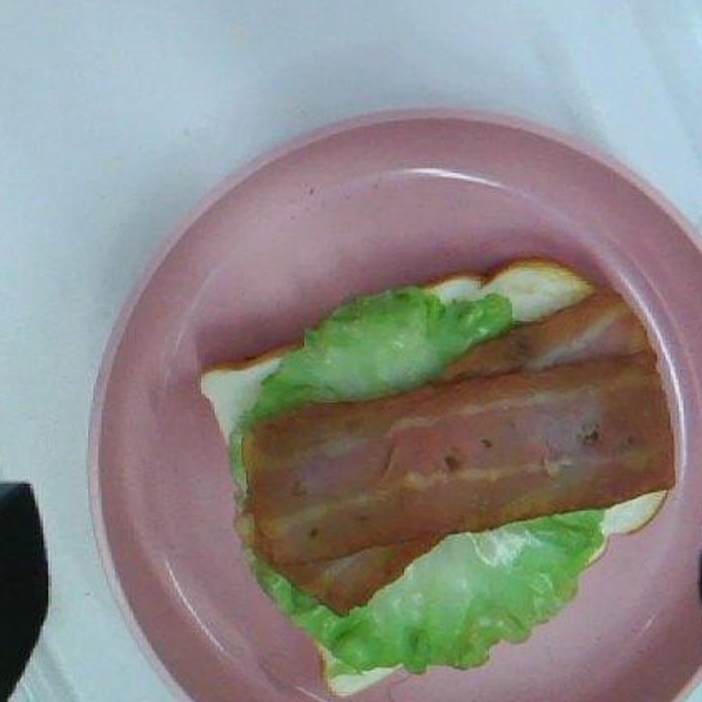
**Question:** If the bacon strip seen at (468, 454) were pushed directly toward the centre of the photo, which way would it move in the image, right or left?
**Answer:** left

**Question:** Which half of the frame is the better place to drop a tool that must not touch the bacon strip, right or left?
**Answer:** left

